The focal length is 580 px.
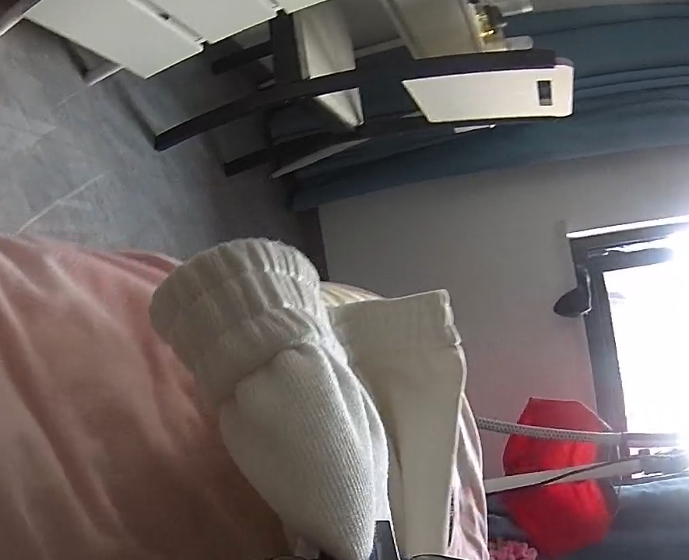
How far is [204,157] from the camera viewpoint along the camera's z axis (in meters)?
1.55

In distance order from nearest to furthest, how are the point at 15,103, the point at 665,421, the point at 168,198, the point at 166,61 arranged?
1. the point at 15,103
2. the point at 166,61
3. the point at 168,198
4. the point at 665,421

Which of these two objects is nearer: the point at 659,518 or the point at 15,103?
the point at 15,103

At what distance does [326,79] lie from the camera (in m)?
1.21

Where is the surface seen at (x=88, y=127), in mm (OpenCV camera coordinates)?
(-535, -343, 1126)

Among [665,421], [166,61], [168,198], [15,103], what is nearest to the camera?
[15,103]

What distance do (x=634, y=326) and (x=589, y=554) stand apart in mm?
765

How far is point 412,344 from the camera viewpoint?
16.70 inches

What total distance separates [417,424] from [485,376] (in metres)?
1.43

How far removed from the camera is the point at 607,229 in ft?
5.71

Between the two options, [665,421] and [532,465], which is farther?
[665,421]

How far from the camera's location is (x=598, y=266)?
1.83 m

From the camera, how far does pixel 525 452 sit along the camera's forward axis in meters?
1.38

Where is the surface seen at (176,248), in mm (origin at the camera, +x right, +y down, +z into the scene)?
(-399, -83, 1356)

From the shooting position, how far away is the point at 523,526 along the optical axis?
1377 millimetres

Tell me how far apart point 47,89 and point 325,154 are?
3.194 ft

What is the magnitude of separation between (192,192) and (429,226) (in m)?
0.81

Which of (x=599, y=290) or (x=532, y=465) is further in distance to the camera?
(x=599, y=290)

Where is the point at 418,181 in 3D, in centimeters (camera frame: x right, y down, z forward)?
(23.9, -32.7, 189.2)

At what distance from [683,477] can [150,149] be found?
5.778 feet

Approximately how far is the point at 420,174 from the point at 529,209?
36.9 cm

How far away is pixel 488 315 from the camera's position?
1808 millimetres

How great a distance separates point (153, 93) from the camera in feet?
4.51
